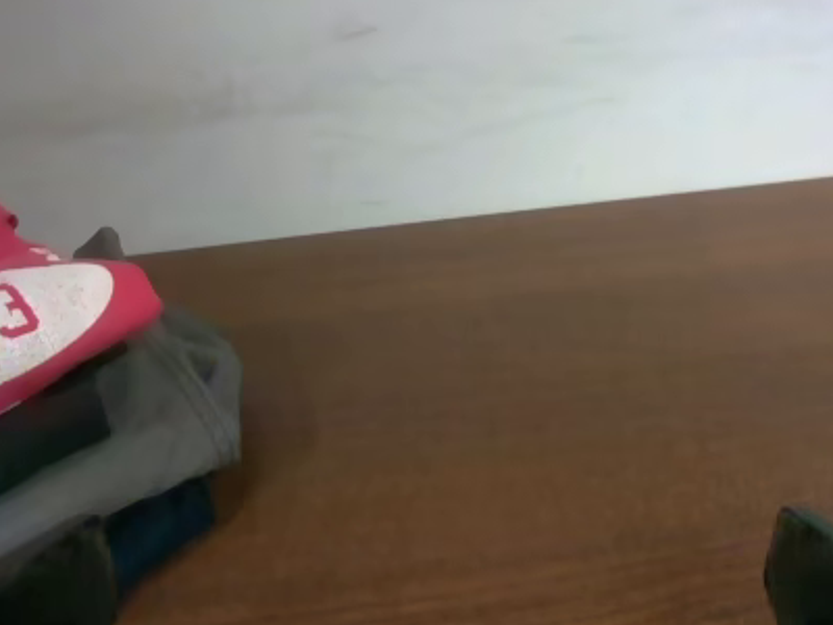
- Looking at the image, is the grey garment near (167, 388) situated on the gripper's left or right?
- Left.
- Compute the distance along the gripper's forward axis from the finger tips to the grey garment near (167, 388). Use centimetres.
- 20.4 cm.
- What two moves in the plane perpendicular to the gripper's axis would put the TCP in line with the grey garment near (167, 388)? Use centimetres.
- Left by 13.4 cm and down by 10.6 cm.
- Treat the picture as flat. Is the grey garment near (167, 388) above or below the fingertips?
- Above.
